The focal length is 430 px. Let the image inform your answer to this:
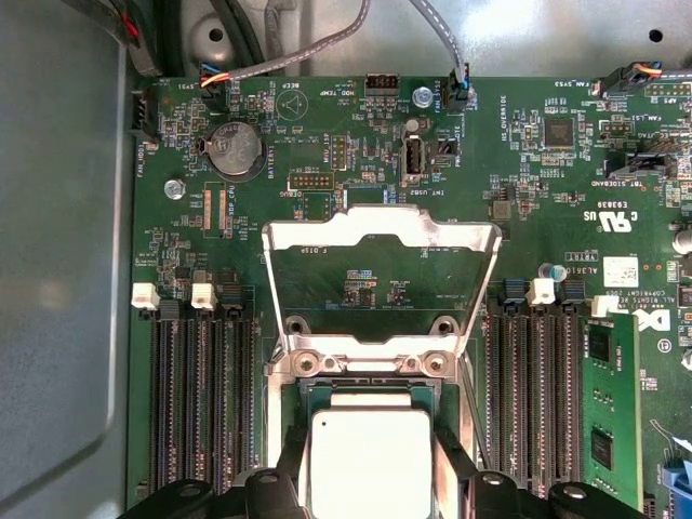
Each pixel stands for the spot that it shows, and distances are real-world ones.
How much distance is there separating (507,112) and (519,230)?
46 millimetres

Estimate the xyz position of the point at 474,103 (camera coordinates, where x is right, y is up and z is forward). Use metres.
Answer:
(0.049, 0.062, 0.163)

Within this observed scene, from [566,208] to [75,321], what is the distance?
0.175 meters

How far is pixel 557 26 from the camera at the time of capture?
0.179 m

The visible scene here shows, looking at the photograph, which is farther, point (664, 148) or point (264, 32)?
point (264, 32)

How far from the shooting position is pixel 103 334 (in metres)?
0.148

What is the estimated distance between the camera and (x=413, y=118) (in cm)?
16.2

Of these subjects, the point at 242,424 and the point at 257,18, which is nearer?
the point at 242,424

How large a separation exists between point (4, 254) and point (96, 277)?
0.040m

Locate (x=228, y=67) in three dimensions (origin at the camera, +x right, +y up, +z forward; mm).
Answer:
(-50, 83, 180)

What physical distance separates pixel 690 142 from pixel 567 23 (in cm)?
6.9

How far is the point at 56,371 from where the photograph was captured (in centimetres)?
12.5

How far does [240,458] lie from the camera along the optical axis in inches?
6.15

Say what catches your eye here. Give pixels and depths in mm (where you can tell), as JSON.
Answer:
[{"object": "cover", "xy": [378, 229]}, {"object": "socket", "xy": [373, 385], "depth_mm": 154}, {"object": "green board", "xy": [325, 130], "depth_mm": 163}, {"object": "chip", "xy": [368, 455], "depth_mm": 149}]

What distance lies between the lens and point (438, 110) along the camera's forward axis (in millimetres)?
163

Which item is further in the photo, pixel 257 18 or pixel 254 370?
pixel 257 18

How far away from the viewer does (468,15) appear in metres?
0.180

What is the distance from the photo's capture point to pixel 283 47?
0.183 m
